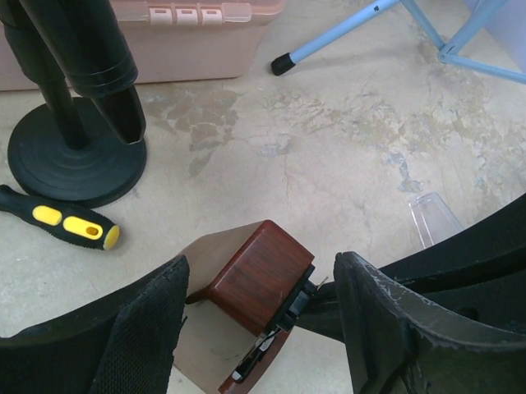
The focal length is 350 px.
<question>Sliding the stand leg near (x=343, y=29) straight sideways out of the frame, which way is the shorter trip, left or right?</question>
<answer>right</answer>
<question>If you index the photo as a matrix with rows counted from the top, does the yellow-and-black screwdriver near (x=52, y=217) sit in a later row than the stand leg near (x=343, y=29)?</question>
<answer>yes</answer>
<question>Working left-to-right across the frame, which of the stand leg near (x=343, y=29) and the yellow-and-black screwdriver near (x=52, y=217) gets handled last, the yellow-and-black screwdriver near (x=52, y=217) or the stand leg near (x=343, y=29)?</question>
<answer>the stand leg</answer>
